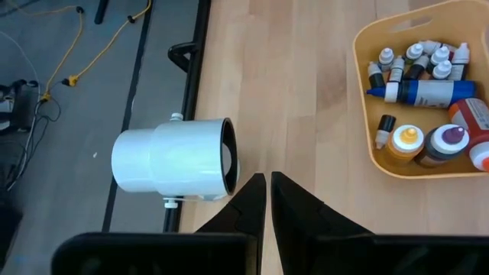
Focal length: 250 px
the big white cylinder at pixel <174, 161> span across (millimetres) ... 103
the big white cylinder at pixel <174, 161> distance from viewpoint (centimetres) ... 30
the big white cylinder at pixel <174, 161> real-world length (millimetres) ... 172
